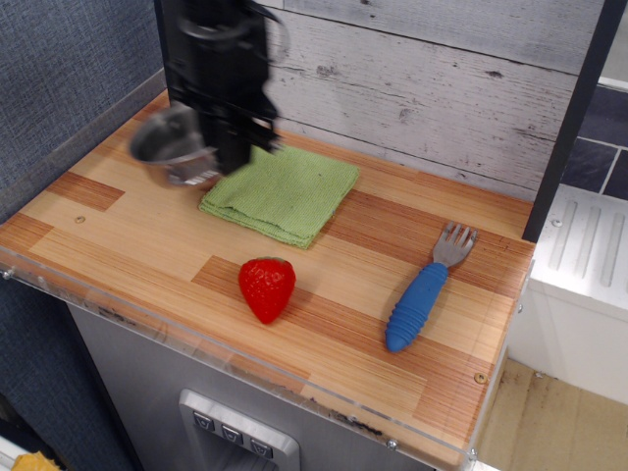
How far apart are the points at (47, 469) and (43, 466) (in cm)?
0.3
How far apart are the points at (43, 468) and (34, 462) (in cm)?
0.5
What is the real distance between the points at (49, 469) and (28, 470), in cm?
0.9
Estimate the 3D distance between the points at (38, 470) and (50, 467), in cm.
0.5
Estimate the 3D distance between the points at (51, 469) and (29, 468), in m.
0.010
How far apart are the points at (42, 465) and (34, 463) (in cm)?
0.4
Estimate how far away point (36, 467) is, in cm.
25.5
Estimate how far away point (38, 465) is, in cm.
25.6
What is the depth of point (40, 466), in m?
0.255
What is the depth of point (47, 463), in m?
0.256
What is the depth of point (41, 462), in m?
0.256
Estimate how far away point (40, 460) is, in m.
0.257
